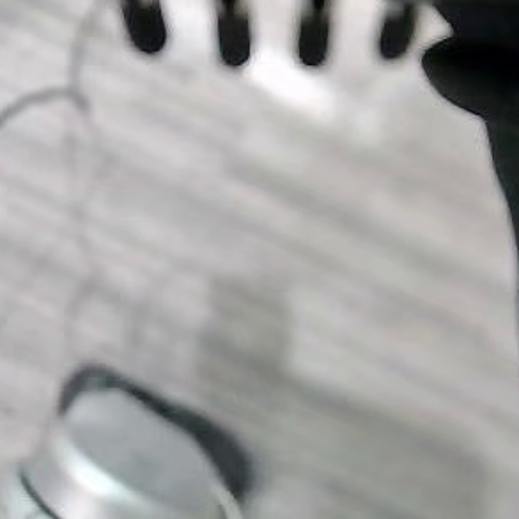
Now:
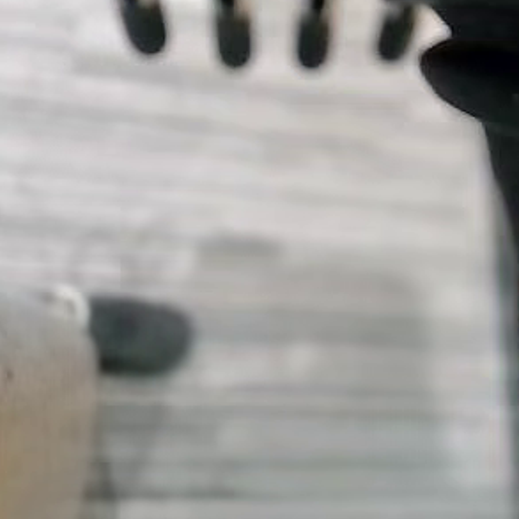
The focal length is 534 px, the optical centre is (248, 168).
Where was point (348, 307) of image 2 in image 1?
[421, 518]
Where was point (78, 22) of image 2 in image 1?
[245, 130]
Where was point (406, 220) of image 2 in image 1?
[510, 442]
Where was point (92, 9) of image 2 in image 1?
[261, 122]
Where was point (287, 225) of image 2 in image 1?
[382, 401]
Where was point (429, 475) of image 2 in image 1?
out of view
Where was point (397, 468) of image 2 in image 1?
out of view
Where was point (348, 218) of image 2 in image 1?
[447, 416]
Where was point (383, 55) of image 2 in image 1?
on the gripper
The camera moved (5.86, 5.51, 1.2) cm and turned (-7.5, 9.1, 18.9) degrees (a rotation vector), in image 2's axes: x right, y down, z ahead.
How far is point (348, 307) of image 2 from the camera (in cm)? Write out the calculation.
Same point in image 1: (421, 518)
Lens distortion: small
Without the rotation = (421, 518) rotated by (7.5, -9.1, -18.9) degrees = (405, 361)
Shift in x = 405 − 348 = 57 px
Pixels from centre = 405 − 248 = 157 px
Depth = (focal length × move right − pixels from centre × move ahead) / shift = (534 × 5.86 − 157 × 1.2) / 57 = (3129.24 − 188.4) / 57 = 2940.84 / 57 = 51.6 cm
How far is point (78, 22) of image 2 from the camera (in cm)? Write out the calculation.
Same point in image 1: (245, 130)
Lens distortion: small
Without the rotation = (245, 130) rotated by (7.5, -9.1, -18.9) degrees = (136, 76)
Shift in x = 136 − 78 = 58 px
Pixels from centre = 136 − 248 = -112 px
Depth = (focal length × move right − pixels from centre × move ahead) / shift = (534 × 5.86 − (-112) × 1.2) / 58 = (3129.24 − (-134.4)) / 58 = 3263.64 / 58 = 56.3 cm
